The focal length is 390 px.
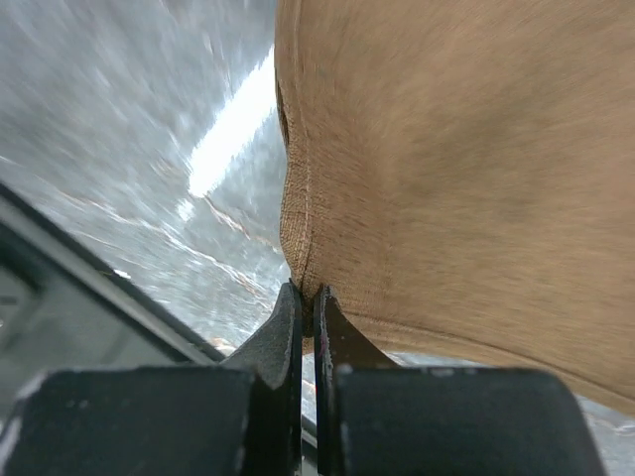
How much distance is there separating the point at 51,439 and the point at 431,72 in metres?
0.179

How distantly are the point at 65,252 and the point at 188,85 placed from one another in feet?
0.378

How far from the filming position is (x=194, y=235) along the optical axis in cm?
20.1

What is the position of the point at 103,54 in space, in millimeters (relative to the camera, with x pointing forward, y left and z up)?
(179, 99, 87)

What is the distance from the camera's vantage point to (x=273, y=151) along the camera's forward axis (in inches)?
7.32

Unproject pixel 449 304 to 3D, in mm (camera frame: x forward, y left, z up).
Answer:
(197, -68, -33)

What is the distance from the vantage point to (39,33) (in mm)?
179

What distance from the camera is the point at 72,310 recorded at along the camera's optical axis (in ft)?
0.718

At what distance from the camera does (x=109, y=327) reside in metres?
0.221

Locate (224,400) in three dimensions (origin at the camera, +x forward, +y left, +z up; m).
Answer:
(0.033, 0.008, -0.014)

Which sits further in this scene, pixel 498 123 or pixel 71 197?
pixel 71 197

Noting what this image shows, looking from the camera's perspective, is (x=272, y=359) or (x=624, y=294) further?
(x=624, y=294)

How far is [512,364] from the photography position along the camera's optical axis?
0.659ft

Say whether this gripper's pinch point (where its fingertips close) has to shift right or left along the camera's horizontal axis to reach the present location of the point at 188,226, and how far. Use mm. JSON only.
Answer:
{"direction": "left", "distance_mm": 64}

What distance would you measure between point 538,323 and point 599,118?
0.100 meters

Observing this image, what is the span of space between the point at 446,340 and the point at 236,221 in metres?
0.124

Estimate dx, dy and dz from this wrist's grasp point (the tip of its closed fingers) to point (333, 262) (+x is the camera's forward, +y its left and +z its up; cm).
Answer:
(1.1, -0.9, 1.1)

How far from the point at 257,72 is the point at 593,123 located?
0.151m

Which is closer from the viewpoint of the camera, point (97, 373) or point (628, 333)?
point (97, 373)

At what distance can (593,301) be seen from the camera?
0.187 metres

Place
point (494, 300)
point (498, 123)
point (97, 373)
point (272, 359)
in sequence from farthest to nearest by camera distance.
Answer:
1. point (494, 300)
2. point (498, 123)
3. point (272, 359)
4. point (97, 373)

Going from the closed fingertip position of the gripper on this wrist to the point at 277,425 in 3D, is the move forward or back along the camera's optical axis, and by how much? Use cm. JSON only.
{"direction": "back", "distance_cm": 9.8}

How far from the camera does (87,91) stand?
18.5cm

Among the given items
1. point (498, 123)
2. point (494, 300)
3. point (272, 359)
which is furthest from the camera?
point (494, 300)

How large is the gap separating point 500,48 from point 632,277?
0.405 ft

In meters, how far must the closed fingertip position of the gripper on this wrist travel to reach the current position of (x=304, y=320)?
0.044

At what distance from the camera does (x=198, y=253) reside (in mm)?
204
